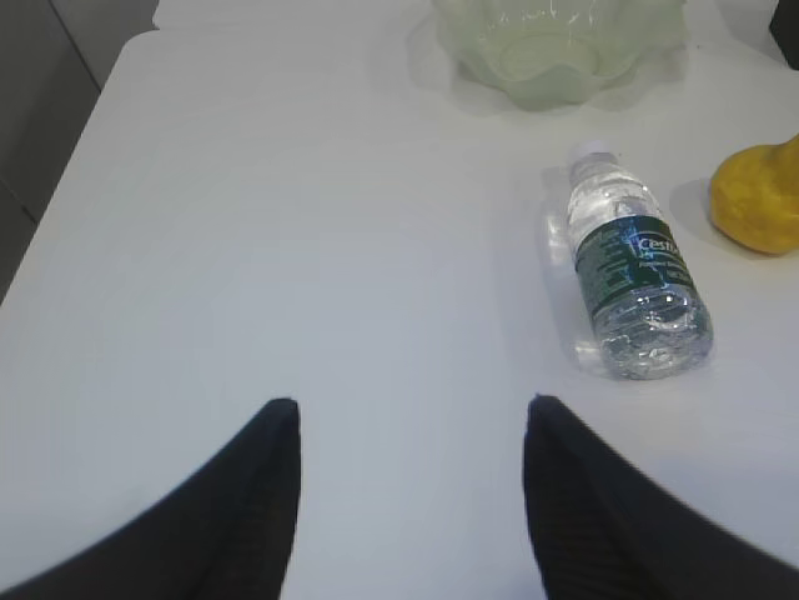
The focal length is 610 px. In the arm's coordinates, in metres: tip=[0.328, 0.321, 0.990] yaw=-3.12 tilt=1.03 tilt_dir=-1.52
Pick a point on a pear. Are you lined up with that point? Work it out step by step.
Pear: pixel (760, 195)
Going straight down, the gripper lands: below the image
Gap right in the image ≈ 0.217 m
Gap up in the image ≈ 0.238 m
Image right, in the arm's axes = (cos(yaw), sin(yaw)) = (cos(-3.12), sin(-3.12)) = (-1.000, -0.022)
Image up, in the arm's axes = (-sin(yaw), cos(yaw)) = (0.022, -1.000)
Move = gap right × image right + gap up × image up = 0.217 × (-1.000, -0.022) + 0.238 × (0.022, -1.000) = (-0.212, -0.243) m
Target = tip + move = (0.328, 0.321) + (-0.212, -0.243) = (0.116, 0.078) m
Length of the move = √((-0.212)² + (-0.243)²) = 0.322 m
Lined up (within 0.02 m)? 0.322 ≥ 0.02, so no
